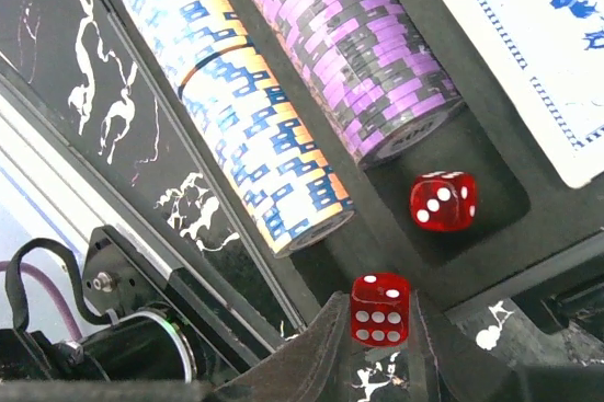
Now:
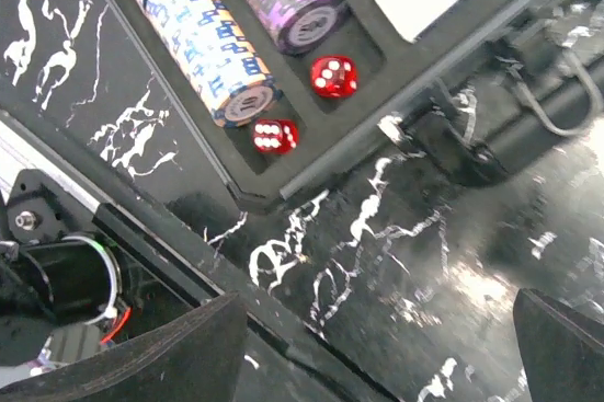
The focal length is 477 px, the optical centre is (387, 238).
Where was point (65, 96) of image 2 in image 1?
[128, 152]
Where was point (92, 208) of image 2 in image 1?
[165, 275]
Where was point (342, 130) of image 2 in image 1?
[454, 295]
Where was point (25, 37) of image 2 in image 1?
[85, 82]
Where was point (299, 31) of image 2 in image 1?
[392, 145]
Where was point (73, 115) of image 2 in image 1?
[138, 174]
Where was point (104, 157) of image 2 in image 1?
[171, 224]
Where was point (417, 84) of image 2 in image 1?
[579, 251]
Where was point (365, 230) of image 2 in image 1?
hidden
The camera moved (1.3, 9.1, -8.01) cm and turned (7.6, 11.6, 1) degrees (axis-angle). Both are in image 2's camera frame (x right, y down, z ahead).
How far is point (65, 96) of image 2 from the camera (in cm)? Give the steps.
Same point in image 1: (128, 152)
Lens distortion: small
Without the rotation = (128, 152) rotated by (-7.6, -11.6, -1) degrees = (-10, 215)
Disparity in y = 215 - 96 = 119 px
Pixels from centre = 215 - 238 = -23 px
Depth = (focal length * move down - pixels from centre * move ahead) / disparity = (477 * 9.1 - (-23) * (-8.01)) / 119 = (4340.7 - 184.23) / 119 = 4156.47 / 119 = 34.9 cm
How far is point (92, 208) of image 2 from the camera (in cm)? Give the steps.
Same point in image 1: (165, 275)
Lens distortion: small
Without the rotation = (165, 275) rotated by (-7.6, -11.6, -1) degrees = (28, 355)
Disparity in y = 355 - 208 = 147 px
Pixels from centre = 355 - 238 = 117 px
Depth = (focal length * move down - pixels from centre * move ahead) / disparity = (477 * 9.1 - 117 * (-8.01)) / 147 = (4340.7 - (-937.17)) / 147 = 5277.87 / 147 = 35.9 cm
